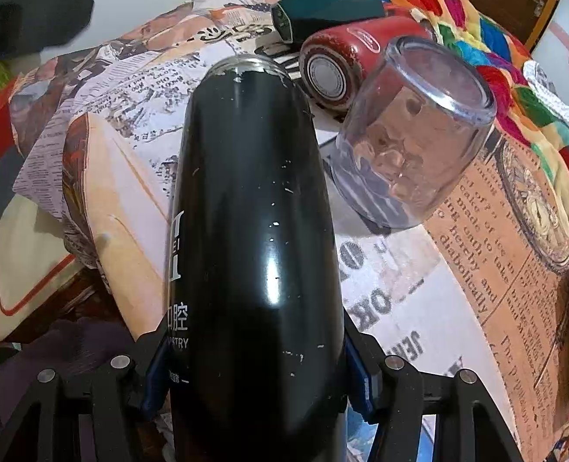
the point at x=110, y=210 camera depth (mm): 139
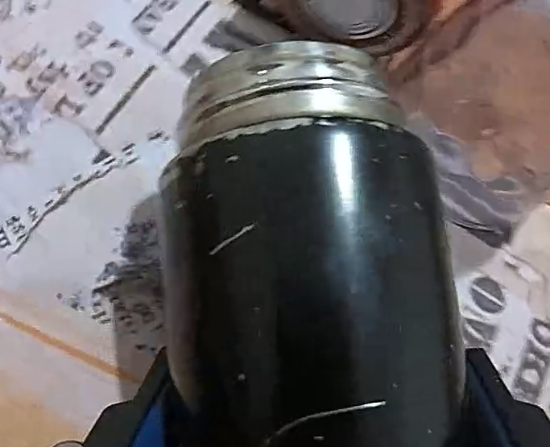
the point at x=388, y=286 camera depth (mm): 87
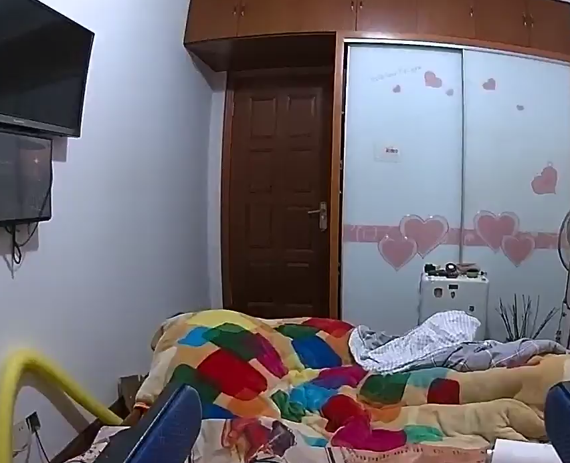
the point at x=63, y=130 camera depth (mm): 1372
